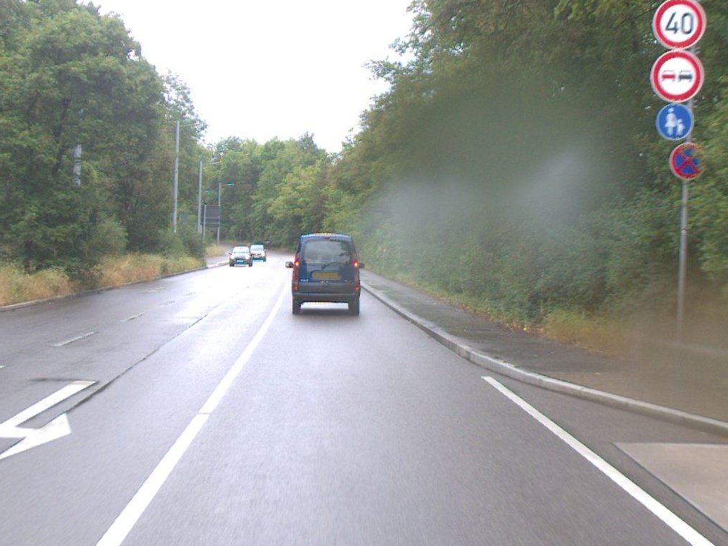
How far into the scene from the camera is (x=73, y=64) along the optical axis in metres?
33.1

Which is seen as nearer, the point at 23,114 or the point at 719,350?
the point at 719,350

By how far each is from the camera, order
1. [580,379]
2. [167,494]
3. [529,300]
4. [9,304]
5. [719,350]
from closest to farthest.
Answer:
[167,494], [580,379], [719,350], [529,300], [9,304]

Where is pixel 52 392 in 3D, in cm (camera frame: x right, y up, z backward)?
(-330, -120, -1223)

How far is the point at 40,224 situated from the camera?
3319 cm

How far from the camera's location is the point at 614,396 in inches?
461

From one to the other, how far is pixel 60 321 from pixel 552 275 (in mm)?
10293

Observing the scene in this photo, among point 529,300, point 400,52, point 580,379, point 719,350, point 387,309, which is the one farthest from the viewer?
point 400,52

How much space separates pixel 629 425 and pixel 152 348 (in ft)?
29.7

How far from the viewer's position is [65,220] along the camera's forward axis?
3476cm

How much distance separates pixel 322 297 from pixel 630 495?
1904 centimetres

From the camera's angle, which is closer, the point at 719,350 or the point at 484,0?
the point at 719,350

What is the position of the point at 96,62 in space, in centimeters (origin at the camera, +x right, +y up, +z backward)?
(-784, 589, -3365)

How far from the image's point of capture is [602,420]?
417 inches

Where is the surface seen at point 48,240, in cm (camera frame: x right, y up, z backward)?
(-927, 92, -3390)

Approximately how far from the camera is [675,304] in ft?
53.9

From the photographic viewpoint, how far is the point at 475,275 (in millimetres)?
30715

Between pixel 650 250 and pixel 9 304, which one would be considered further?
pixel 9 304

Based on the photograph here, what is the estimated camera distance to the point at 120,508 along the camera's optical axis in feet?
22.5

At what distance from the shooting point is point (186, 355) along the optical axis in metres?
16.4

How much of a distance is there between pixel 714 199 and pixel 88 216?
2476 centimetres

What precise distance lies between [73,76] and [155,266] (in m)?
20.2

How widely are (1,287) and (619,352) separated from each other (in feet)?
54.1
